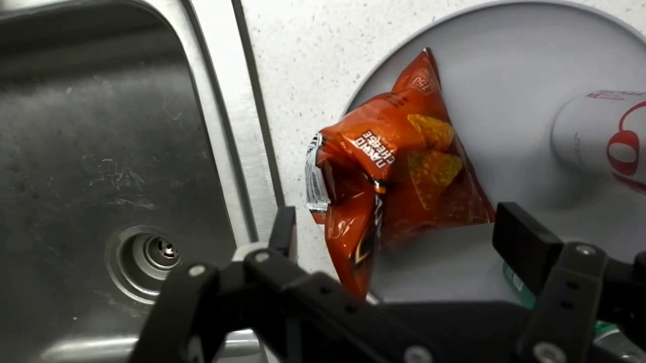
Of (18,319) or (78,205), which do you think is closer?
(78,205)

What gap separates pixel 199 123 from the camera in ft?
1.321

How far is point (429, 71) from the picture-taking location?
24.9 centimetres

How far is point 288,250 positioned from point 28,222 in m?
0.489

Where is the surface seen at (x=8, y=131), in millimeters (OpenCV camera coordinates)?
(-364, -57, 426)

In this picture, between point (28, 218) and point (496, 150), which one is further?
point (28, 218)

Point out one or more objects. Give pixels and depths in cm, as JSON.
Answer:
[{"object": "orange-red chip bag", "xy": [398, 161], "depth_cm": 22.1}, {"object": "plate", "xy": [504, 60], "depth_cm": 26.3}]

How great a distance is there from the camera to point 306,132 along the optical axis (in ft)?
0.950

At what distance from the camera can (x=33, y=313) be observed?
0.506 meters

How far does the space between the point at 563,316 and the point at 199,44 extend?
279 millimetres

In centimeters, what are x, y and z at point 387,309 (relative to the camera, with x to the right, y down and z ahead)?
(1.6, 3.3, 9.6)

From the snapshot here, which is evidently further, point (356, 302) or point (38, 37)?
point (38, 37)

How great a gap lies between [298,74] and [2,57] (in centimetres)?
31.4

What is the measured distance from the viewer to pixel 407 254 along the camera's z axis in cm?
30.7

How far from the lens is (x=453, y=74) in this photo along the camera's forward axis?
0.879 feet

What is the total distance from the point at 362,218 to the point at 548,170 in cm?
16.2

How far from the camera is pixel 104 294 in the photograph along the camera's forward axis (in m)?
0.490

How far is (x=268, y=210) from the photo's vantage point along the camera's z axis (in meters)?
0.305
